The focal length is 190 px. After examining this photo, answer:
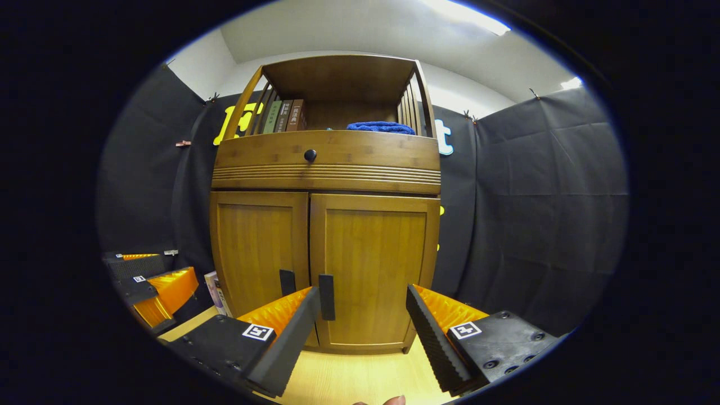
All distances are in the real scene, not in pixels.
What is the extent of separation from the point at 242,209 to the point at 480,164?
1332mm

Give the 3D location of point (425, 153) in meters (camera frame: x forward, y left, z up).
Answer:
(0.375, -0.145, 0.139)

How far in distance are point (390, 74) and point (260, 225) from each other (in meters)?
0.744

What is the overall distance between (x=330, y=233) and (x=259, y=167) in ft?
0.749

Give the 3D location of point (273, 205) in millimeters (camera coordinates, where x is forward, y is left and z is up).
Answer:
(352, 186, 4)

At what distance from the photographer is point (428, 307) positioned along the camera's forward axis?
98 millimetres

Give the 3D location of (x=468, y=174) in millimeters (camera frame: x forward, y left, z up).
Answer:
(1030, -708, 248)

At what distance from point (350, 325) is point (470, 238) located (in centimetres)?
101.9

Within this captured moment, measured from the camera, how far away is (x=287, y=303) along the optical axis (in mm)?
107

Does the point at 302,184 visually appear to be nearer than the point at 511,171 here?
Yes

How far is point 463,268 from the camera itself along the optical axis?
103.7 centimetres

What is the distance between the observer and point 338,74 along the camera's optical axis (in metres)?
0.532

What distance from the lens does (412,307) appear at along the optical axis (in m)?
0.117

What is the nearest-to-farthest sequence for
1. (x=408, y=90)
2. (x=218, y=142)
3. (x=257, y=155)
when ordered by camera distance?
(x=257, y=155)
(x=408, y=90)
(x=218, y=142)

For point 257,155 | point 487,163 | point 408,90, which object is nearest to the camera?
point 257,155

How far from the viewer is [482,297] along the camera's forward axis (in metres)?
0.832

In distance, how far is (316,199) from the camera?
358 mm

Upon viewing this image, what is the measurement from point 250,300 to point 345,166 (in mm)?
459

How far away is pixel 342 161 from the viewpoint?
0.362 m

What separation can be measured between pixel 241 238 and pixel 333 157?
302 millimetres

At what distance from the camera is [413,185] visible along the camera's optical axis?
0.371 m

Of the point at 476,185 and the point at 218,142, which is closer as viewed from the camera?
the point at 218,142

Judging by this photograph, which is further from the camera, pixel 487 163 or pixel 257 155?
pixel 487 163
